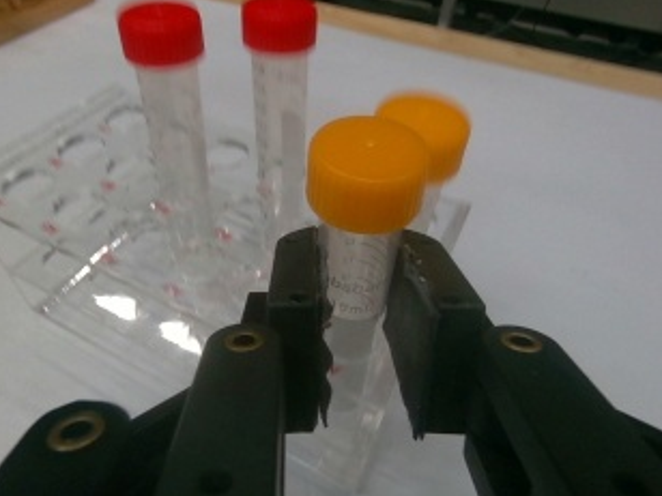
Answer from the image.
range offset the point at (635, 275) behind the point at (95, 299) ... 3.2 centimetres.
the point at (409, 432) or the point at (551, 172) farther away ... The point at (551, 172).
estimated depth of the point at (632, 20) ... 143.2 centimetres.
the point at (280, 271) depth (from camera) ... 8.3 centimetres.
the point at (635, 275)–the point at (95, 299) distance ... 25.7 centimetres.
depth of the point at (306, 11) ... 12.3 centimetres.
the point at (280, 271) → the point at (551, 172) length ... 25.6 centimetres.
